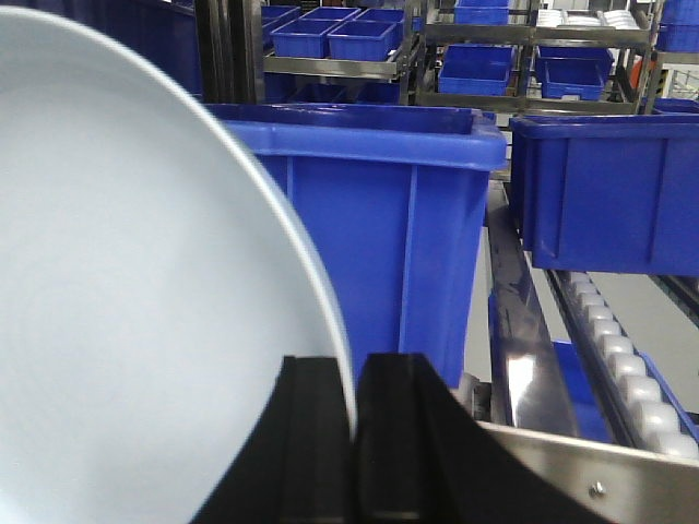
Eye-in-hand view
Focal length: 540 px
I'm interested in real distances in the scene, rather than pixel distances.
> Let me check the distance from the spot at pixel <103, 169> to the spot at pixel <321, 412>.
Roughly 0.085m.
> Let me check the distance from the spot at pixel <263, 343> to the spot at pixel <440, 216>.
Roughly 0.167m.
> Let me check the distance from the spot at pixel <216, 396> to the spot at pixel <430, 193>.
Roughly 0.169m.
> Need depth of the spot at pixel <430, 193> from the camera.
Approximately 0.279m.
